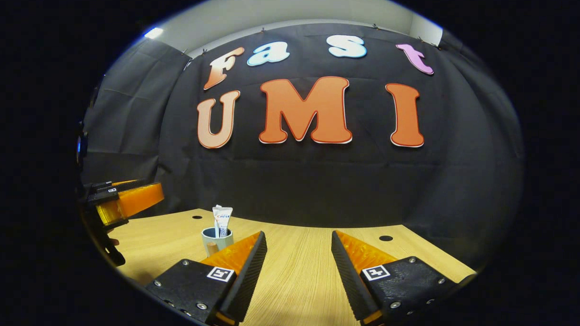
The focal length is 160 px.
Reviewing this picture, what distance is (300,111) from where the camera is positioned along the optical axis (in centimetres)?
53.0

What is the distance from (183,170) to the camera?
639 mm

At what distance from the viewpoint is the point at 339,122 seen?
1.649 feet

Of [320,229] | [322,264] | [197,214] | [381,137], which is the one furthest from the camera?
[197,214]

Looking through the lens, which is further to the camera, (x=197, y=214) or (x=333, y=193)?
(x=197, y=214)

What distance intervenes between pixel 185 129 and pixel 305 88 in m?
0.634

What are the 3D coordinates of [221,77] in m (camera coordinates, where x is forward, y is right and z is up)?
(0.614, -0.359, 0.502)

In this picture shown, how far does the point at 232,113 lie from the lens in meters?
0.603

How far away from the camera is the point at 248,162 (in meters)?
0.605

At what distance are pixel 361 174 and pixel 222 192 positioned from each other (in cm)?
60.1

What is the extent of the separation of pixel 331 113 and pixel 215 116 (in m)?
0.522

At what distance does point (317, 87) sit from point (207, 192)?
731mm

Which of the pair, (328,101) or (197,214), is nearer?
(328,101)

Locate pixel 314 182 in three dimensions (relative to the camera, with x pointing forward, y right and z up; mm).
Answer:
(549, 88, -83)

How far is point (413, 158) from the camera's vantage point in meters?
0.438

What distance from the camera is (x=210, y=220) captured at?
581 millimetres

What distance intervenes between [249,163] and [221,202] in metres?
0.275

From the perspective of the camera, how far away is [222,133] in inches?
24.65

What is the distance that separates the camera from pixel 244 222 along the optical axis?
0.610 m

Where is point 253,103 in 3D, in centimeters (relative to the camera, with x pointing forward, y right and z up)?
(57.6, -15.2, 28.1)

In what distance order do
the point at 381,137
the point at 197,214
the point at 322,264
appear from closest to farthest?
the point at 322,264
the point at 381,137
the point at 197,214

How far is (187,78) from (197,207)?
867 mm

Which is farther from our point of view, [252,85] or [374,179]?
[252,85]
